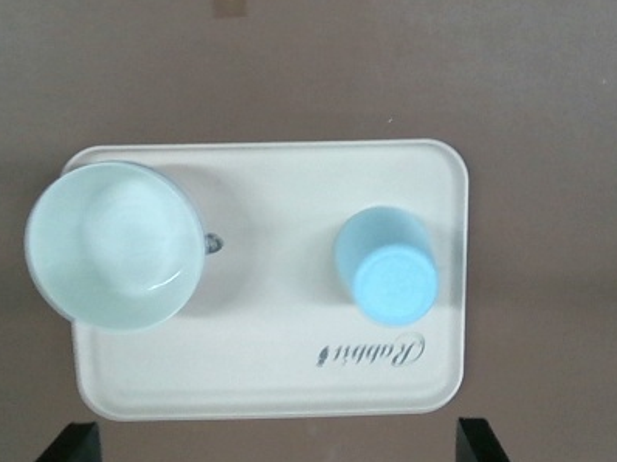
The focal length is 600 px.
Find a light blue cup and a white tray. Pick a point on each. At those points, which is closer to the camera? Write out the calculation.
Light blue cup: at (385, 262), depth: about 38.7 cm
White tray: at (272, 340), depth: about 48.0 cm
Comparison: 38.7 < 48.0
Closer to the camera: light blue cup
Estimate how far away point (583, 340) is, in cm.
48.9
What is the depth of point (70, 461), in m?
0.131
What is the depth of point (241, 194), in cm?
45.8
